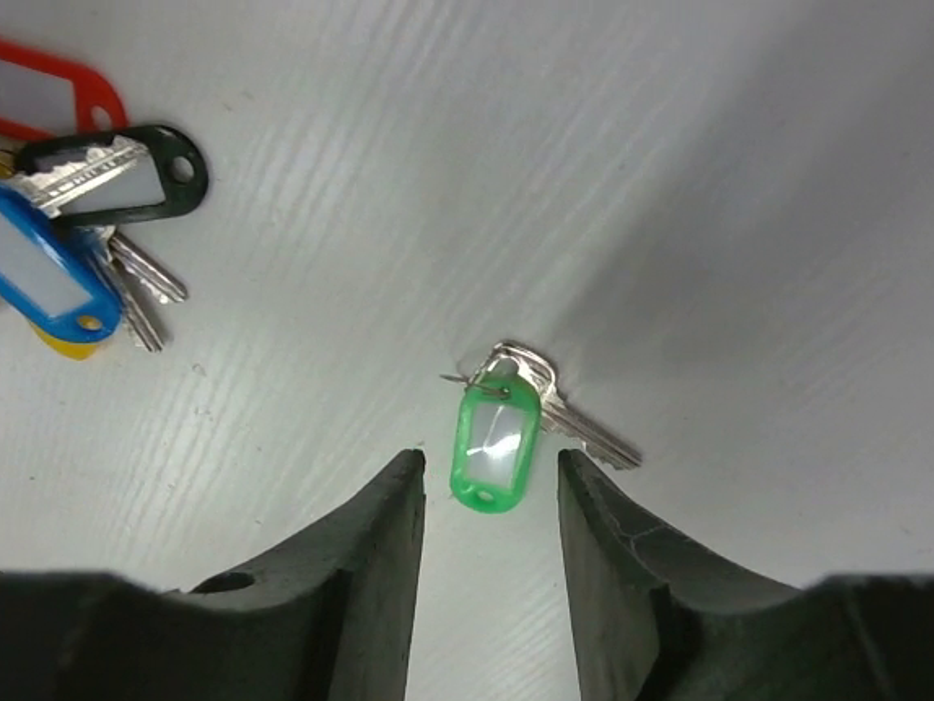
Give me the range from the camera to the green tag at (497, 426). Give it in inches. Roughly is fine. Say it as you would aloud.
seven inches

Say how far the blue-tagged key at (46, 277) is from the green tag at (497, 426). Give it in inches. Roughly is fine. Say it as you would aloud.
five inches

Is the green tag at (497, 426) small enough across to fit a 0.4 inches opening? Answer yes or no.
no

